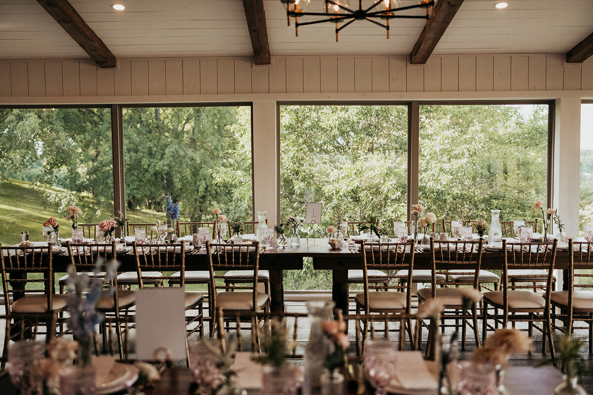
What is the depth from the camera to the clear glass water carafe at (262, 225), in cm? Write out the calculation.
Opposite edges: (260, 211), (260, 244)
Physical span across the line of sight ≈ 31.0 cm
Apparent span = 244 - 211 = 33 px
Focal length ≈ 430 px
Distance = focal length · physical span / apparent span = 430 · 31.0 / 33 = 403.9 cm
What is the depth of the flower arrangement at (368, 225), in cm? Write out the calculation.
Opposite edges: (369, 214), (378, 237)
Physical span across the line of sight ≈ 22.4 cm
Apparent span = √((378 - 369)² + (237 - 214)²) = 25 px
Distance = focal length · physical span / apparent span = 430 · 22.4 / 25 = 385.3 cm
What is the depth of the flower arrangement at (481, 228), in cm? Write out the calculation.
Opposite edges: (473, 221), (483, 235)
Physical span across the line of sight ≈ 14.5 cm
Apparent span = √((483 - 473)² + (235 - 221)²) = 17 px
Distance = focal length · physical span / apparent span = 430 · 14.5 / 17 = 366.8 cm
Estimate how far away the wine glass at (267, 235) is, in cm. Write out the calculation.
Opposite edges: (268, 227), (266, 246)
Physical span across the line of sight ≈ 16.1 cm
Apparent span = √((268 - 266)² + (246 - 227)²) = 19 px
Distance = focal length · physical span / apparent span = 430 · 16.1 / 19 = 364.4 cm
